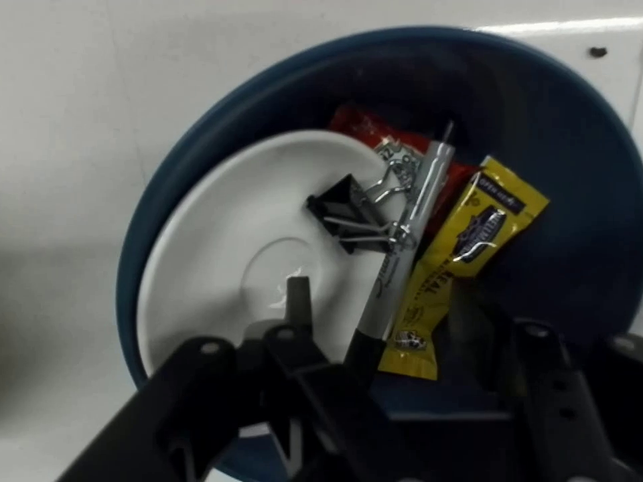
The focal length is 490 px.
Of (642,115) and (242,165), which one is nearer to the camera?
(242,165)

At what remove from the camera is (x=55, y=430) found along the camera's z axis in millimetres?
249

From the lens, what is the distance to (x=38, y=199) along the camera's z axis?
19.5cm

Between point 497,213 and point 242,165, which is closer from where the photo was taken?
point 242,165

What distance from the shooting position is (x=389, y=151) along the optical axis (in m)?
0.189

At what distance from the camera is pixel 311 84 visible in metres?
0.149

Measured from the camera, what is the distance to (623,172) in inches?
6.16

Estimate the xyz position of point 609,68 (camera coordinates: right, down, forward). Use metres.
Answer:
(0.118, -0.071, 0.209)

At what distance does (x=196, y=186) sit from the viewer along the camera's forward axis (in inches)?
5.82

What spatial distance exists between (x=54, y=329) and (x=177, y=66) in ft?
0.440

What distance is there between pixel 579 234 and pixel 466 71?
0.080 meters

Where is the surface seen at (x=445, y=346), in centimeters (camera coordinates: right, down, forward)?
(5.8, 5.0, 23.4)

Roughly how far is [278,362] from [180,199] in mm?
63

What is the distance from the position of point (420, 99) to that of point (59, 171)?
14.2 centimetres

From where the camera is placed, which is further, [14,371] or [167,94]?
[14,371]

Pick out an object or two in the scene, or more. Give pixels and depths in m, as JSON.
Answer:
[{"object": "blue bowl", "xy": [613, 154], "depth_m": 0.154}, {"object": "yellow packet", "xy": [469, 227], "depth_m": 0.203}, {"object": "red wrapper", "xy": [372, 124], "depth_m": 0.184}, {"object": "pen", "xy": [394, 280], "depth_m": 0.202}, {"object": "black binder clip", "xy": [347, 213], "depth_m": 0.189}, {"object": "white dish", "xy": [211, 248], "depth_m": 0.177}]

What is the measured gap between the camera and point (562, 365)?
106mm

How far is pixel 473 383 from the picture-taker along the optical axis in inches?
8.92
